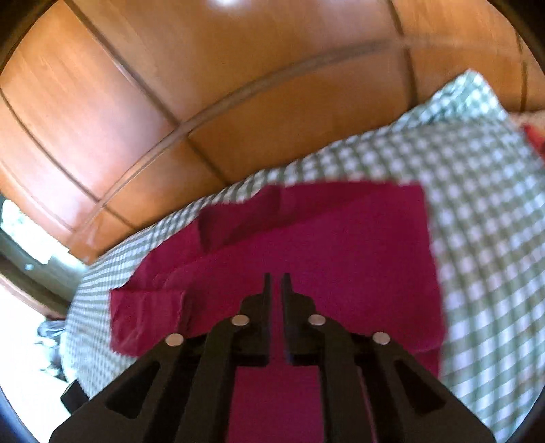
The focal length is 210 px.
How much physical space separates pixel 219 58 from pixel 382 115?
0.27 metres

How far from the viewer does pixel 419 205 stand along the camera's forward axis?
0.533 ft

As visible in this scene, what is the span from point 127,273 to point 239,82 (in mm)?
456

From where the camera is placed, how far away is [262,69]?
24.4 centimetres

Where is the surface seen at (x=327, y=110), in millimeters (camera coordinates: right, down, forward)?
(96, -188, 288)

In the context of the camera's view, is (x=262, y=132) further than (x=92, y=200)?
No

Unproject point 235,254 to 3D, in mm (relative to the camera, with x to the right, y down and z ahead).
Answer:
(-33, 28, 219)

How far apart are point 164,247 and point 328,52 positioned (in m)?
0.40

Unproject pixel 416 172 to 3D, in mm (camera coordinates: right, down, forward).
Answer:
(175, -65, 195)

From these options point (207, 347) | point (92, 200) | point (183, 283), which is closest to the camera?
point (207, 347)

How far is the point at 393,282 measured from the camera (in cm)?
14.6

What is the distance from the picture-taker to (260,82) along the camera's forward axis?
263 millimetres

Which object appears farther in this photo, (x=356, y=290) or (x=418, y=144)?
(x=418, y=144)

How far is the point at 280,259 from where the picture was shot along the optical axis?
0.20 metres

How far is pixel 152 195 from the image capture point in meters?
0.47

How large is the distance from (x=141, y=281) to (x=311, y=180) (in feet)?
1.08

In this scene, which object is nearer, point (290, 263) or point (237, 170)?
point (290, 263)

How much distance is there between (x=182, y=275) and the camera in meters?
0.25

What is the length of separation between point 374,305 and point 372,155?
19.0 cm

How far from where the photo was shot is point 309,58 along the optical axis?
22.0cm

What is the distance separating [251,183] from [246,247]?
14.7 cm

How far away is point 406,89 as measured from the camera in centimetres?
22.1

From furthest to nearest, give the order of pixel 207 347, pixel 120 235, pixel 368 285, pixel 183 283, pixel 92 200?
pixel 120 235 > pixel 92 200 > pixel 183 283 > pixel 368 285 > pixel 207 347
